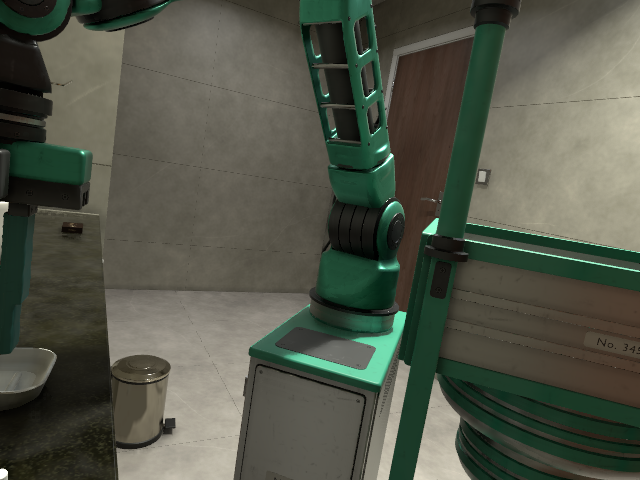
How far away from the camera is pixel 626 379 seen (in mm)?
477

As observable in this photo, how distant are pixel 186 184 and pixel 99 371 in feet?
9.528

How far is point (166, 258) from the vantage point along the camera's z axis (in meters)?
3.253

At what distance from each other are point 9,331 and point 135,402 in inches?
50.71

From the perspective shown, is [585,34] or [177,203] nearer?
[585,34]

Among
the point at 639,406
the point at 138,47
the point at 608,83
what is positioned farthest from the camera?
the point at 138,47

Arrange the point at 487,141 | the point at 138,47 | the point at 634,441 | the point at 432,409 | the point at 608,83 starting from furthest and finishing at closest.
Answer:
1. the point at 138,47
2. the point at 487,141
3. the point at 432,409
4. the point at 608,83
5. the point at 634,441

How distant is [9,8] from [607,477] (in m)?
0.793

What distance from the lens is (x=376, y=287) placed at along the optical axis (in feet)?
2.571

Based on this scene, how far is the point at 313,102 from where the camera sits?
3536mm

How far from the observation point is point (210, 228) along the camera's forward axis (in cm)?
336.0

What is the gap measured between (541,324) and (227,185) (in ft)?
10.045

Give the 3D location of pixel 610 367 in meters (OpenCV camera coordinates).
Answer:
(0.324, 0.142, 0.480)

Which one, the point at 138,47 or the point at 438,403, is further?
the point at 138,47

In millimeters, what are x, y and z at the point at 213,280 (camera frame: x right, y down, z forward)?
(-856, 326, 3457)

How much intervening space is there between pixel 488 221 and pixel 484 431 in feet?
6.007

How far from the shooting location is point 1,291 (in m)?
0.349

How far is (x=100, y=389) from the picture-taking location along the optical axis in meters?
0.429

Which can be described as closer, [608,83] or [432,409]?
[608,83]

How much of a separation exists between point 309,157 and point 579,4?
6.990ft

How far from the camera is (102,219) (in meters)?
1.418

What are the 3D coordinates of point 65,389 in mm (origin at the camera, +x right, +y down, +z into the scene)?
(-248, 146, 419)

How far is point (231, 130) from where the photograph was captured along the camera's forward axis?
10.758 ft
